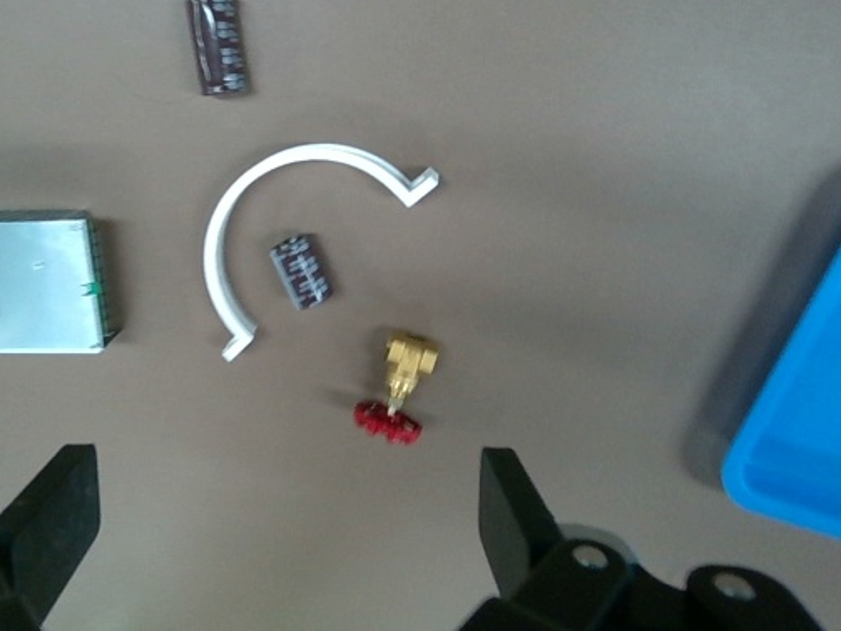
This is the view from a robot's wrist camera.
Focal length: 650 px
For the arm to point straight at the grey metal box at 7,278, its up/down shift in the gripper's own frame is 0.7 cm up.
Taken left-right from the claw, the grey metal box at 7,278 is located 21.6 cm left.
The fingertips would draw even with the grey metal box at 7,278 after a forward move of 29.0 cm.
